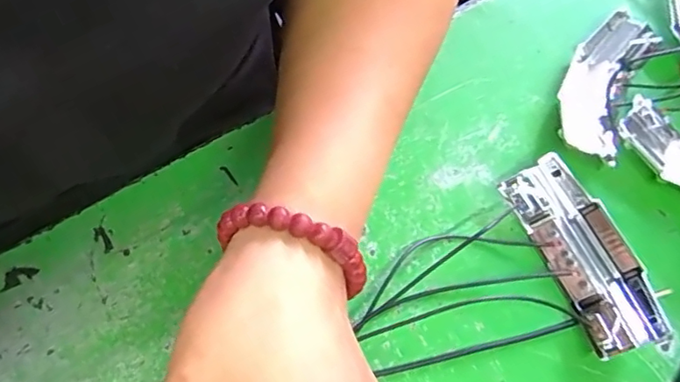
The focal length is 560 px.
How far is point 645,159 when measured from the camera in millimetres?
325

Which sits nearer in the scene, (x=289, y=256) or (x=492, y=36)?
(x=289, y=256)

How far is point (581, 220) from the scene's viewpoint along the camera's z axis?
0.31 metres

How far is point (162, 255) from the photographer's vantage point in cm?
28.5

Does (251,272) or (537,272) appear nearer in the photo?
(251,272)

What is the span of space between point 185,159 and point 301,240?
143 millimetres

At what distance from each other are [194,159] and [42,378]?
0.13 meters

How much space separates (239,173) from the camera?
0.31 meters

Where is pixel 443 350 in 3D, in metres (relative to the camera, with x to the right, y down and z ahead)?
(0.050, 0.078, 0.284)

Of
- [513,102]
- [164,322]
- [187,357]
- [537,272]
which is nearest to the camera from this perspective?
[187,357]

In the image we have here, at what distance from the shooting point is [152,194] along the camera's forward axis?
297 millimetres

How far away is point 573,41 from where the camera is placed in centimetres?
35.6

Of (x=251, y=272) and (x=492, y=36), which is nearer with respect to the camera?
(x=251, y=272)

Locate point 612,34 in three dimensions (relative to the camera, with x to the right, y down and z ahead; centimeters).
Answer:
(16.0, -9.3, 35.1)

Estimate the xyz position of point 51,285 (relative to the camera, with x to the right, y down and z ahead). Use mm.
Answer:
(-146, 48, 273)

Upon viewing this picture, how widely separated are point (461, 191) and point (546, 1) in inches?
5.96

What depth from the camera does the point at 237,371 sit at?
0.16m

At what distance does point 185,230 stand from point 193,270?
0.071 feet

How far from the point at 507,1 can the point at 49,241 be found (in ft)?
1.03

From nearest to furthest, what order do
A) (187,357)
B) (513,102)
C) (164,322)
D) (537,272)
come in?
(187,357)
(164,322)
(537,272)
(513,102)

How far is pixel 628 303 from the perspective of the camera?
29.2 centimetres

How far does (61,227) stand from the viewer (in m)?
0.29

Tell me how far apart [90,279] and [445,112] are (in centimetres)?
21.6
